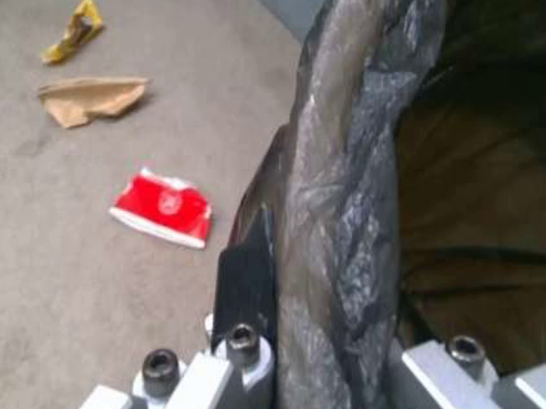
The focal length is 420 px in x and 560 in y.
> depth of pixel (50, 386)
approximately 47.8 centimeters
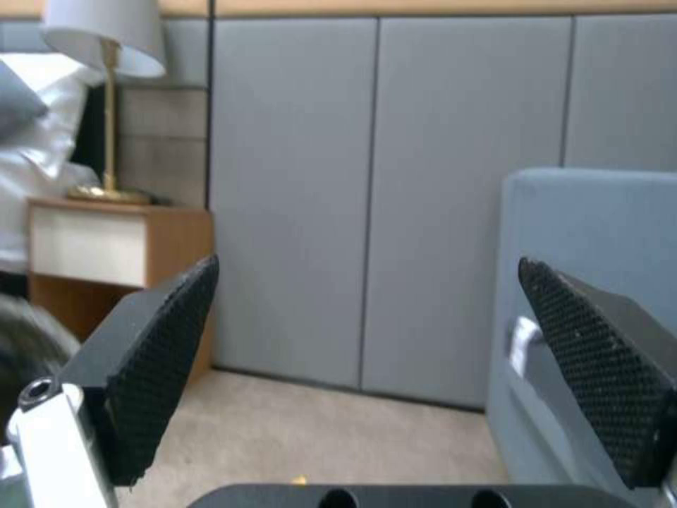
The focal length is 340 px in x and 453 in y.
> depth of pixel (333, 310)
approximately 117.1 centimeters
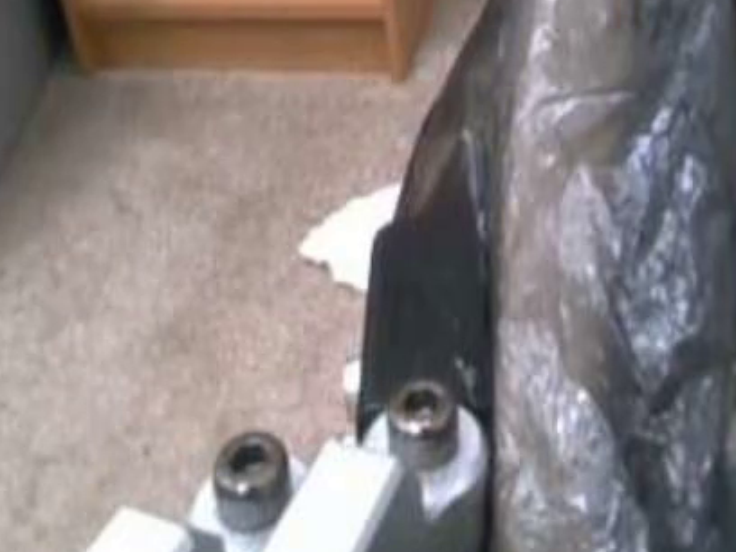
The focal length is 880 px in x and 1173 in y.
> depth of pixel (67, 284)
approximately 80.1 centimeters
